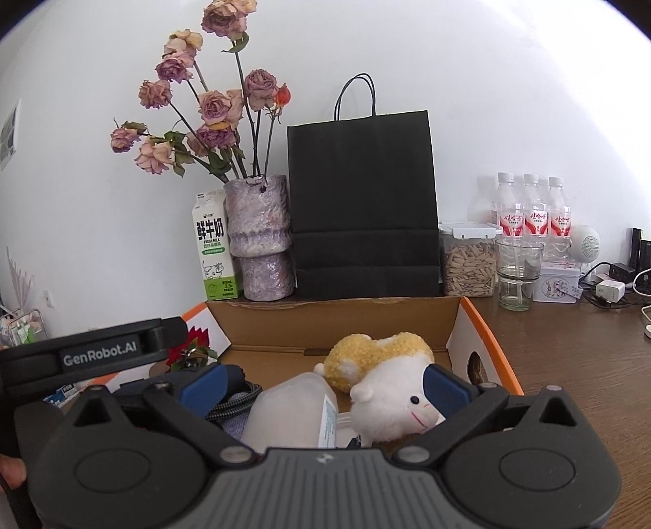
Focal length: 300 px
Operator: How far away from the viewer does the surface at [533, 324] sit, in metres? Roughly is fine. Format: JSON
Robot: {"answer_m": 0.38}
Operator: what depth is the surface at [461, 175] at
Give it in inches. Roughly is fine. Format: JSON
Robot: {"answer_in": 21}
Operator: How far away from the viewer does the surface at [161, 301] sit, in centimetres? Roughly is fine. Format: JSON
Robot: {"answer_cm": 81}
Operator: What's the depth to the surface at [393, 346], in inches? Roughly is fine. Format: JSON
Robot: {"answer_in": 10}
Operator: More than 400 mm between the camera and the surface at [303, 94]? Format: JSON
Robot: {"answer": true}
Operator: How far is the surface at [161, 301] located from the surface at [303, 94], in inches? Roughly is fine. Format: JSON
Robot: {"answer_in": 27}
